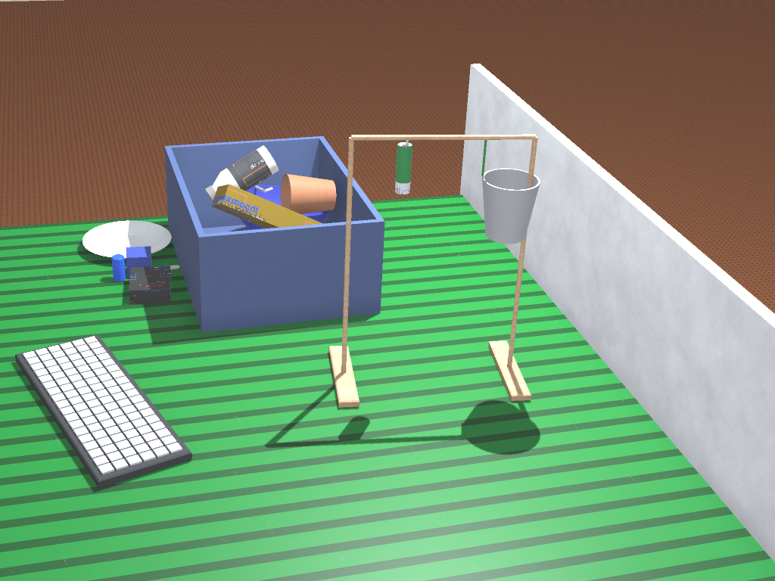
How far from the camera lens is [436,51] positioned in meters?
5.604

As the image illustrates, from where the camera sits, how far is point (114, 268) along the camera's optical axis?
6.436ft

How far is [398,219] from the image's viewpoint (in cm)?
226.0

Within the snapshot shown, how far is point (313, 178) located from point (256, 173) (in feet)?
0.337

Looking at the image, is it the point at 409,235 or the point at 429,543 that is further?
the point at 409,235

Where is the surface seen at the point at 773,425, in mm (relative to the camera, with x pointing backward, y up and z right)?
(-1381, -164, 467)

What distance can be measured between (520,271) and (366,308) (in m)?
0.327

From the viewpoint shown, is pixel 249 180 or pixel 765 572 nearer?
pixel 765 572

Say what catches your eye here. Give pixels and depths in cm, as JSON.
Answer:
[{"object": "bottle", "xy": [246, 172], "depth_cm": 201.0}, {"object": "box", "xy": [256, 209], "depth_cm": 187.7}]

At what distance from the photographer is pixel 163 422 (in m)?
1.583

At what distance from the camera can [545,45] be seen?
19.009 ft

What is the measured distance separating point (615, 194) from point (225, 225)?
805 mm

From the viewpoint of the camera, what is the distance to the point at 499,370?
1.761 metres

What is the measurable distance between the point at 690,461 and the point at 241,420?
0.630 meters

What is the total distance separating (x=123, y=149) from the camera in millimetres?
4248

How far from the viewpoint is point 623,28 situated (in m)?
6.161

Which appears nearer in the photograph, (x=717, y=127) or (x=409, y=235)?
(x=409, y=235)

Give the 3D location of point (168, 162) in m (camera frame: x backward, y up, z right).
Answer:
(-2.055, 0.231, -0.395)
